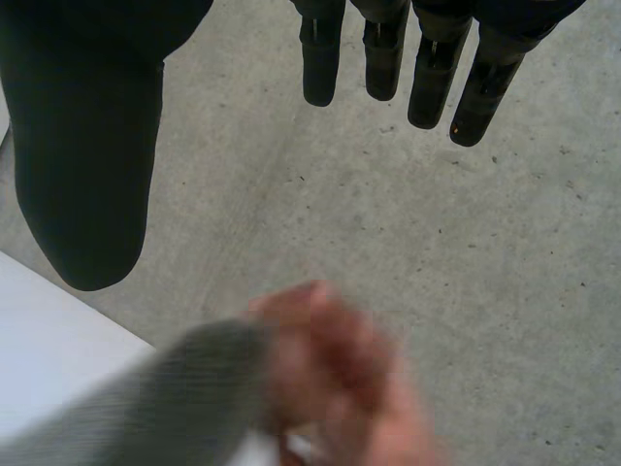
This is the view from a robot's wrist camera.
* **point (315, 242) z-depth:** 70 cm.
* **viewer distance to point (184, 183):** 76 cm.
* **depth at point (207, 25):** 76 cm.
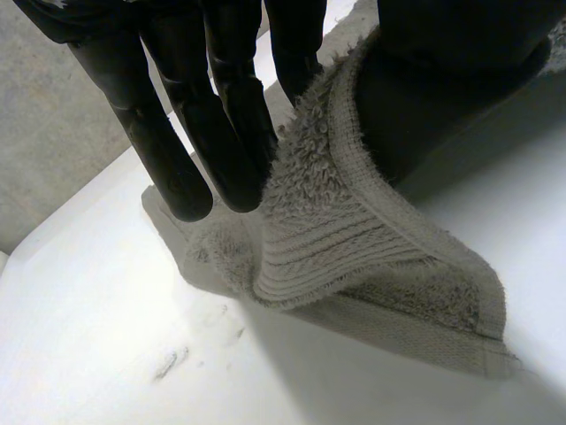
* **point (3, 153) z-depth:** 59 cm.
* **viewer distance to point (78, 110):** 62 cm.
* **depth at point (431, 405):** 13 cm.
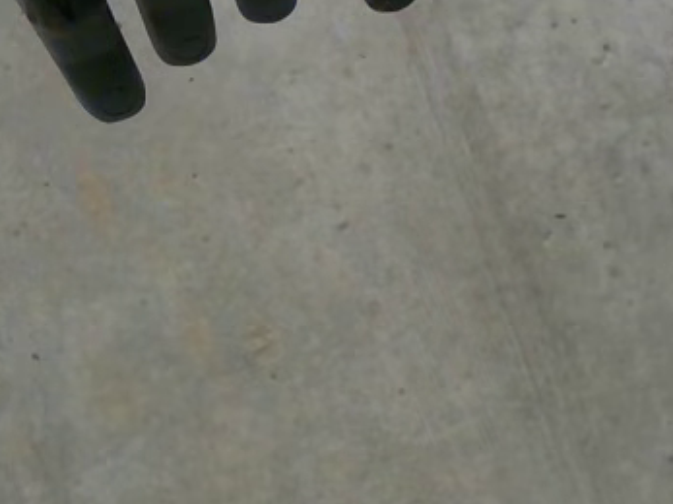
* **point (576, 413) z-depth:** 73 cm.
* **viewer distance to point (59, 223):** 75 cm.
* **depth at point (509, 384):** 74 cm.
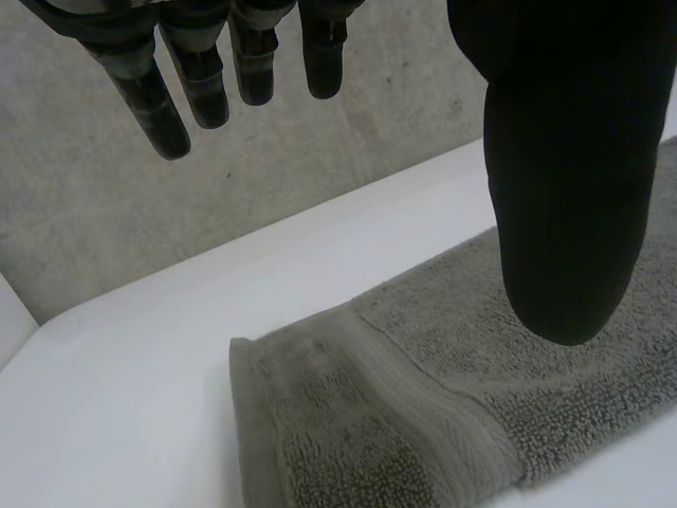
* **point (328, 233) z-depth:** 57 cm.
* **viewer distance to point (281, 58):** 64 cm.
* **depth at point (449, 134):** 76 cm.
